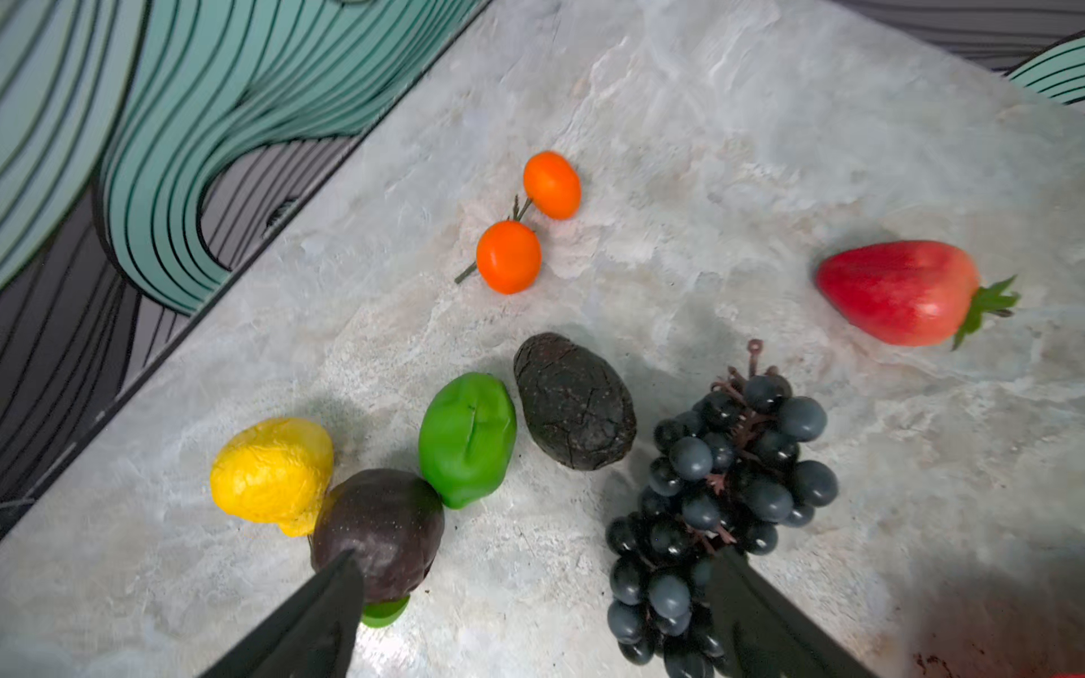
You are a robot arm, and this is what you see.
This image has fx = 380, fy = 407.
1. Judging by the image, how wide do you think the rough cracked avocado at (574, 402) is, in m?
0.055
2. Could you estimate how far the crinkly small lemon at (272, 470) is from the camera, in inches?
7.2
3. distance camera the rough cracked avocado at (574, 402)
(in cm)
18.6
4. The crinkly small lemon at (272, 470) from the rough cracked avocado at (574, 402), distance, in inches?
5.9
